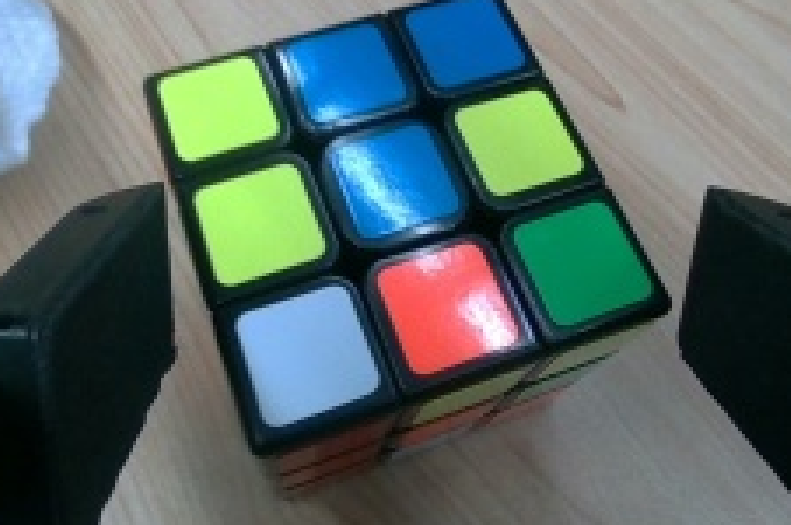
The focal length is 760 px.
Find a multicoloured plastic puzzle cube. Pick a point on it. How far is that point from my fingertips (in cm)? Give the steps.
Where the fingertips would meet: at (411, 261), depth ≈ 11.2 cm
Multicoloured plastic puzzle cube: at (428, 278), depth ≈ 8.3 cm
Ahead = object depth - fingertip depth = 8.3 - 11.2 = -2.9 cm
Right of the fingertips ≈ 0.0 cm
Down from the fingertips ≈ 0.0 cm
Straight-line distance = √(ahead² + right² + down²) = √((-2.9)² + 0.0² + 0.0²) = 2.9 cm
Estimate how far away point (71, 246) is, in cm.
8.0
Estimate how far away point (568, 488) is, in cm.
13.9
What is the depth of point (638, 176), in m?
0.17
